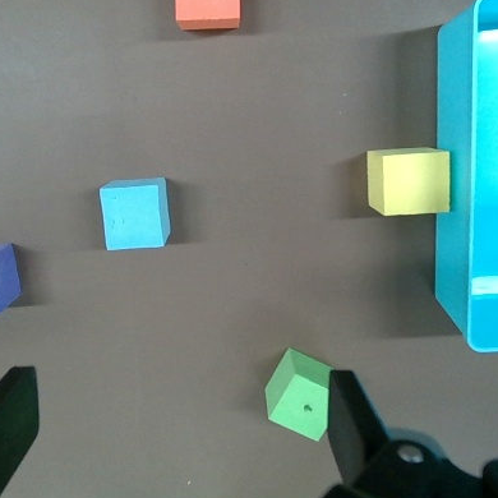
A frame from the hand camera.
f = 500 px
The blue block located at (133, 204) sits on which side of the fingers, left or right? left
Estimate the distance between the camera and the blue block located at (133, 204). 0.486 meters
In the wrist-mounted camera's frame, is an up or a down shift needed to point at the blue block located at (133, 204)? up
